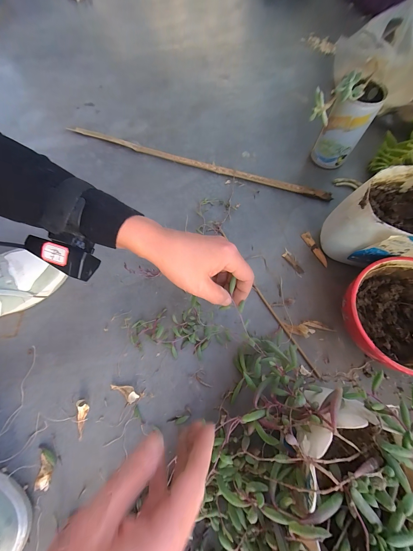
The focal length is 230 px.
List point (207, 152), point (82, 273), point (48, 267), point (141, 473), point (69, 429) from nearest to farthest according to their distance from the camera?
point (141, 473) < point (82, 273) < point (69, 429) < point (48, 267) < point (207, 152)

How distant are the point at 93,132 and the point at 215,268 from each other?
0.446 meters

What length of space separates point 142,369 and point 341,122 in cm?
48.3

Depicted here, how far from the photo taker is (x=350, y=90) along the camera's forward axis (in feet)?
1.033

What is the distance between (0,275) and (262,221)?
1.358 ft

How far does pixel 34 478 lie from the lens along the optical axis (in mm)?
287

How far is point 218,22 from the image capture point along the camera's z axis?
0.614m

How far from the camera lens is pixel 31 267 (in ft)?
1.104

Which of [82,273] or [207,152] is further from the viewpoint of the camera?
[207,152]

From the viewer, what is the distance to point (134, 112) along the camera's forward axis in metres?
0.489

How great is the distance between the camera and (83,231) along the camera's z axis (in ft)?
0.748

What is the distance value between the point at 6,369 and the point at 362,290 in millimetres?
525

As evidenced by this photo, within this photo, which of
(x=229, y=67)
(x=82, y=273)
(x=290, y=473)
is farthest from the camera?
(x=229, y=67)

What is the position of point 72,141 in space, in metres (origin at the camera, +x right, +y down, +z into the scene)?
(-0.279, -0.280, 0.472)

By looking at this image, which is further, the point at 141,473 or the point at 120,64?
the point at 120,64

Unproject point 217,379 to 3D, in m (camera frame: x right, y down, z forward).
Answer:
(0.015, 0.146, 0.318)

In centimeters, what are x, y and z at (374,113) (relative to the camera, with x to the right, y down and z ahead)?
(25.0, -24.0, 33.7)

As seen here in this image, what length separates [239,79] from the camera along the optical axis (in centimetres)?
53.0

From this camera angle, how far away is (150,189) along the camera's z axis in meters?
0.435

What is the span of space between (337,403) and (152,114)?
59.7 centimetres

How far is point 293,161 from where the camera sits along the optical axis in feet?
1.495

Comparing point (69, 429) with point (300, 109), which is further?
point (300, 109)

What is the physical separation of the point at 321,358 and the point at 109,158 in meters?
0.521
